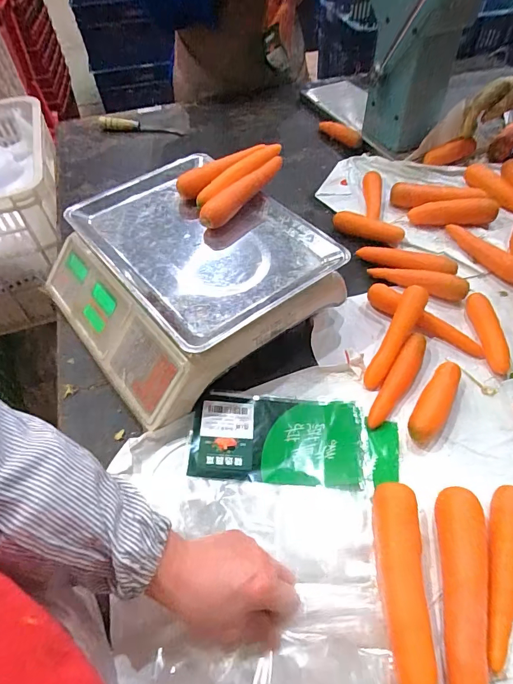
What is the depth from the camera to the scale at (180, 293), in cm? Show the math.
Opposite edges: (112, 387), (327, 234)
True size parallel to the image plane: about 37.2 cm
Size in pixels = sqrt((327 - 112)^2 + (387 - 234)^2) = 264 px
Focal length: about 420 px
Distance from the camera = focal length * true size / size in pixels = 420 * 37.2 / 264 = 59.2 cm
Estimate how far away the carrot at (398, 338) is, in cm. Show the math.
Opposite edges: (420, 287), (370, 391)
True size parallel to the image plane: about 15.3 cm
Size in pixels = sqrt((420 - 370)^2 + (391 - 287)^2) = 115 px
Distance from the camera = focal length * true size / size in pixels = 420 * 15.3 / 115 = 55.9 cm
